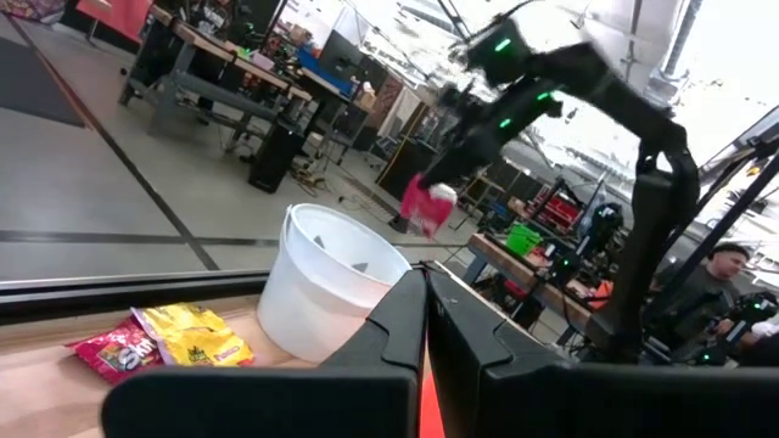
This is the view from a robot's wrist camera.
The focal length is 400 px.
<question>Looking at this frame, how far are the fingertips from the yellow candy packet at pixel <192, 335>?</question>
<answer>approximately 0.281 metres</answer>
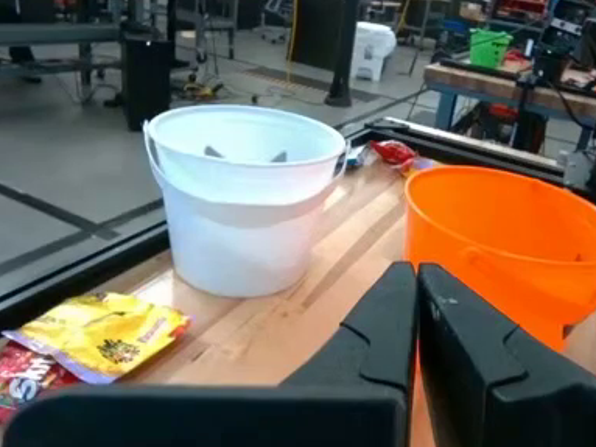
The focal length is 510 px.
<question>Looking at this frame, how far are the fingertips from the yellow candy packet?</question>
<answer>approximately 0.275 metres</answer>
